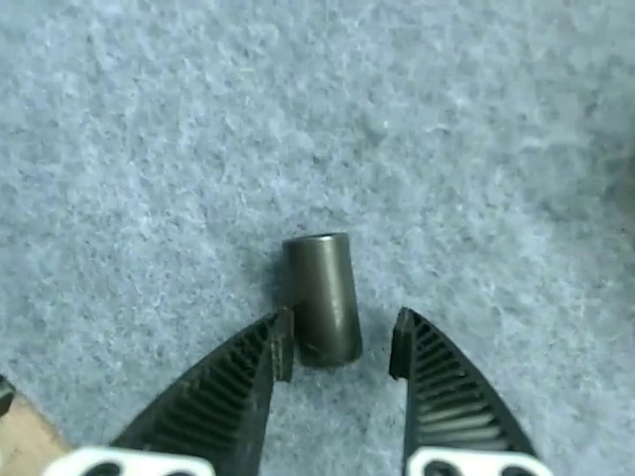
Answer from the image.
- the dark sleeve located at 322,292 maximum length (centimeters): 3.4
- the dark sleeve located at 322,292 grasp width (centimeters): 1.7
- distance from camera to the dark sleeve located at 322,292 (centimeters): 11.1
